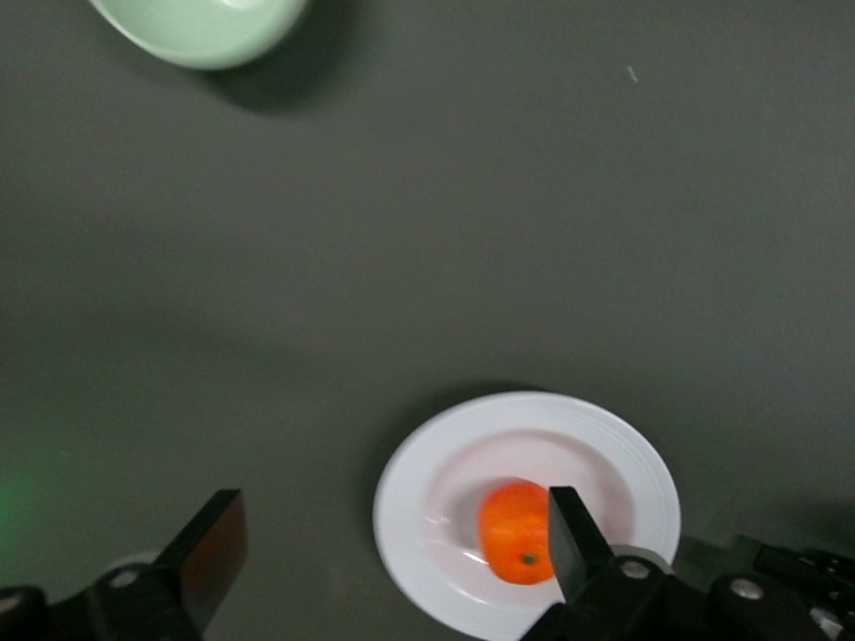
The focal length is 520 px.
* **depth to the plate located at [441, 501]:** 39.5 cm
* **side shift to align with the plate located at [441, 501]:** Right by 1.8 cm
